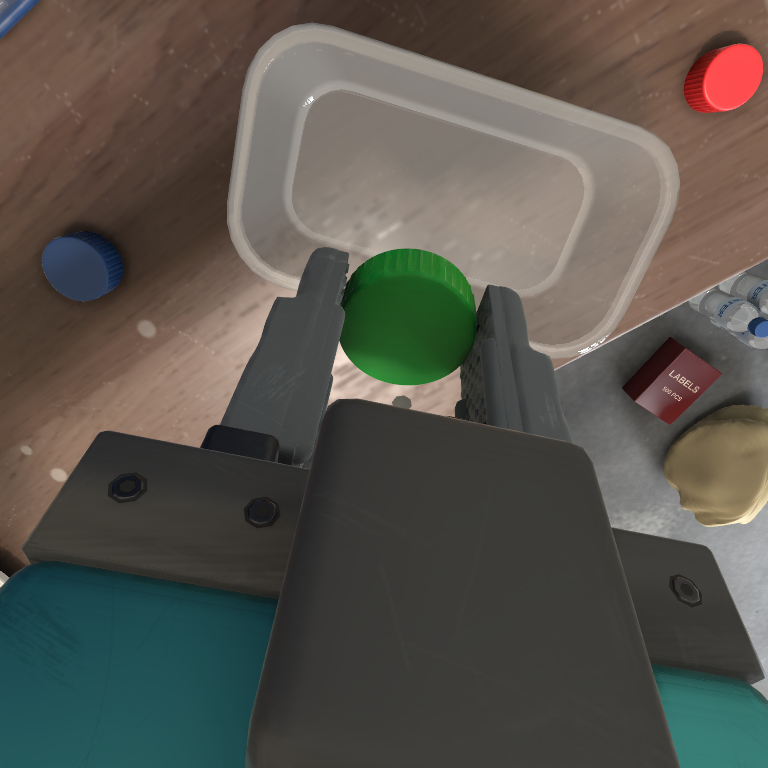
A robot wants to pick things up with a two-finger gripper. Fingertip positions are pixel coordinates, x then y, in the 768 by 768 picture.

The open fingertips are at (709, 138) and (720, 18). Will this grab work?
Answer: Yes

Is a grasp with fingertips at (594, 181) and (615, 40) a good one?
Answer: No

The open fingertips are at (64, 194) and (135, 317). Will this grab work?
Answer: Yes

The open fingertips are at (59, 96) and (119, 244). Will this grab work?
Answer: No

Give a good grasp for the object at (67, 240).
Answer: [[57, 210], [118, 313]]

